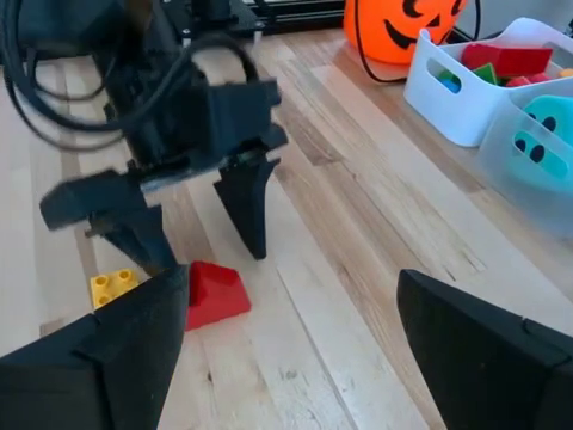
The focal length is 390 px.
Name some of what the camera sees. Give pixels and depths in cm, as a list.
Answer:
- yellow brick (110, 284): 26.3 cm
- red brick (214, 294): 26.6 cm

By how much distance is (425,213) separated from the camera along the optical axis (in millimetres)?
383

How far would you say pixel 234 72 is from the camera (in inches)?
20.04

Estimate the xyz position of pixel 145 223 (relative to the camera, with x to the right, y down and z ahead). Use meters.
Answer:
(-0.082, 0.005, 0.221)

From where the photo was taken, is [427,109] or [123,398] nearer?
[123,398]

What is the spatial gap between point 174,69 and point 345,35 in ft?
1.419

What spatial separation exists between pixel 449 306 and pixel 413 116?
449 mm

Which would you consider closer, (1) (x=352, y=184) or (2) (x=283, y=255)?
(2) (x=283, y=255)

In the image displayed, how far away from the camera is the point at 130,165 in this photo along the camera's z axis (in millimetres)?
258

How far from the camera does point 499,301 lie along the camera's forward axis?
1.069 feet

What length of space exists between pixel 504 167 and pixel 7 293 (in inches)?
17.93

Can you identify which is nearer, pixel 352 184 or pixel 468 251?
pixel 468 251

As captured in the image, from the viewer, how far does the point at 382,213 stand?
0.375 meters

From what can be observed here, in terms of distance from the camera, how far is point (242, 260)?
1.039 feet

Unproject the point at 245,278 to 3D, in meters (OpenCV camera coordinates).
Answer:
(-0.033, 0.050, 0.306)

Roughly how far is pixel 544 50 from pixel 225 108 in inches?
18.90

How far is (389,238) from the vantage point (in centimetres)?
35.4

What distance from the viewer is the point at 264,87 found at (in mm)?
226
